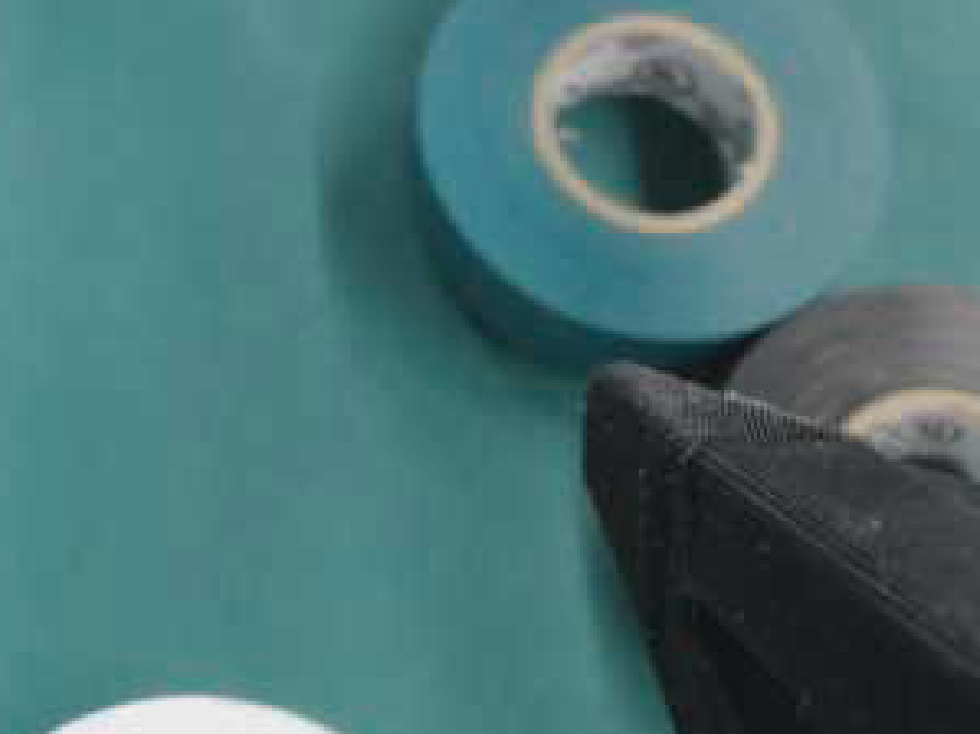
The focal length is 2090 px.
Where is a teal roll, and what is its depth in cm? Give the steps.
Position in the image: (581, 273)
Opposite edges: (421, 147), (886, 147)
Apparent size = 886 − 421 = 465 px
Real size ≈ 6.9 cm
Depth = focal length × real size / apparent size = 2090 × 6.9 / 465 = 31.0 cm
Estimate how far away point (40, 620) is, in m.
0.297
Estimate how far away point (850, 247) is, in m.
0.303
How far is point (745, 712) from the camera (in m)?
0.136
